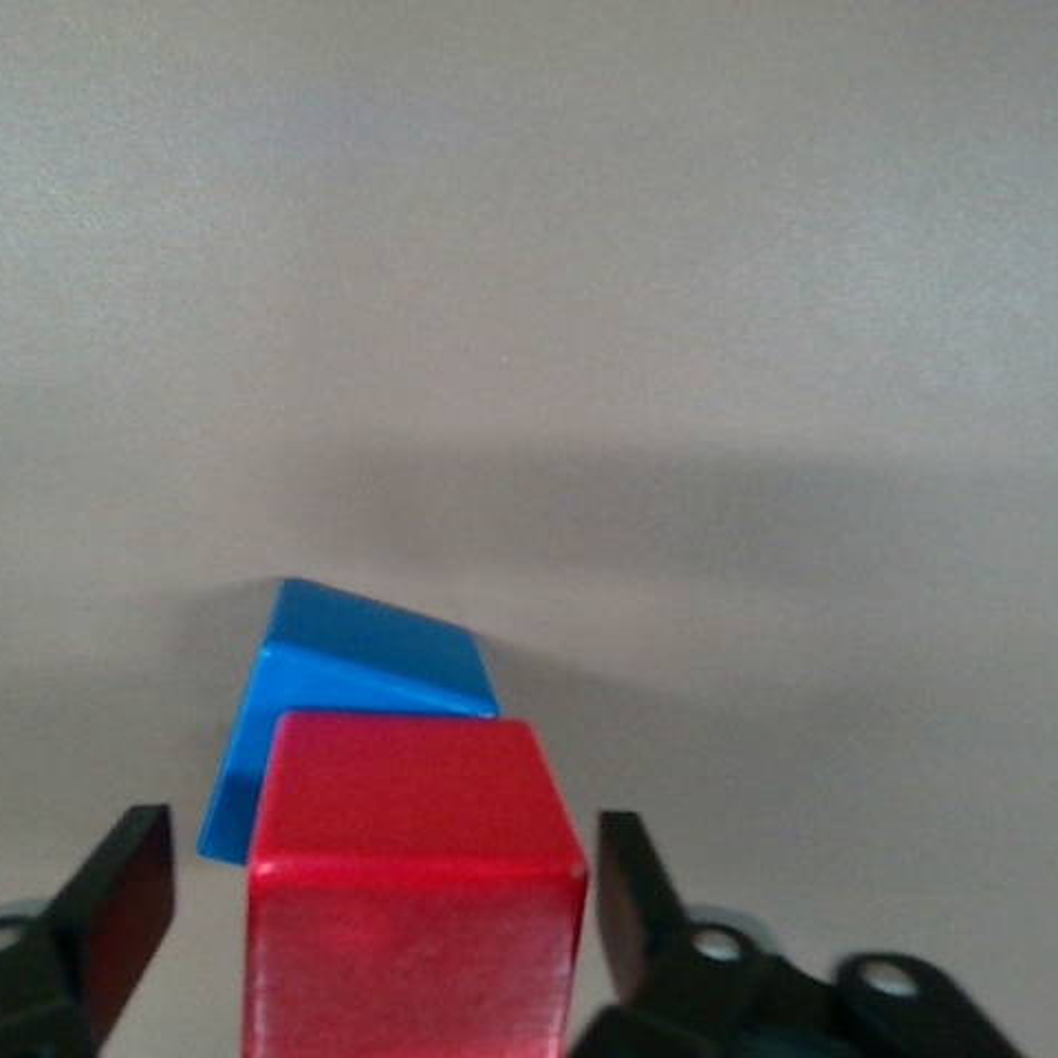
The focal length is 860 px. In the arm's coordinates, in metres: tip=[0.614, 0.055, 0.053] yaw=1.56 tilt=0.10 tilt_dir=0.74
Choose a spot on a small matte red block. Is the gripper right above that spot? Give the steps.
Small matte red block: pixel (411, 884)
Spot straight below the gripper: (392, 842)
Offset right in the picture ≈ 0.003 m
Offset up in the picture ≈ 0.016 m (measured in the arm's xy plane; from this camera angle, the point appears below the landing spot)
Picture right, in the arm's axes = (cos(yaw), sin(yaw)) = (cos(1.56), sin(1.56)) = (0.011, 1.000)
Picture up, in the arm's axes = (-sin(yaw), cos(yaw)) = (-1.000, 0.011)
Move = offset right × picture right + offset up × picture up = 0.003 × (0.011, 1.000) + 0.016 × (-1.000, 0.011) = (-0.016, 0.003) m
New position = tip + move = (0.614, 0.055) + (-0.016, 0.003) = (0.598, 0.058) m
Length of the move = √((-0.016)² + 0.003²) = 0.016 m
Lined up (within 0.02 m)? 0.016 < 0.02, so yes
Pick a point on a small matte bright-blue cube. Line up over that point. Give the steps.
Small matte bright-blue cube: pixel (366, 644)
Spot straight below the gripper: (392, 842)
Offset right in the picture ≈ -0.004 m
Offset up in the picture ≈ 0.031 m
Picture right, in the arm's axes = (cos(yaw), sin(yaw)) = (cos(1.56), sin(1.56)) = (0.011, 1.000)
Picture up, in the arm's axes = (-sin(yaw), cos(yaw)) = (-1.000, 0.011)
Move = offset right × picture right + offset up × picture up = -0.004 × (0.011, 1.000) + 0.031 × (-1.000, 0.011) = (-0.031, -0.004) m
New position = tip + move = (0.614, 0.055) + (-0.031, -0.004) = (0.583, 0.051) m
Length of the move = √((-0.031)² + (-0.004)²) = 0.031 m
Already lined up (within 0.02 m)? 0.031 ≥ 0.02, so no
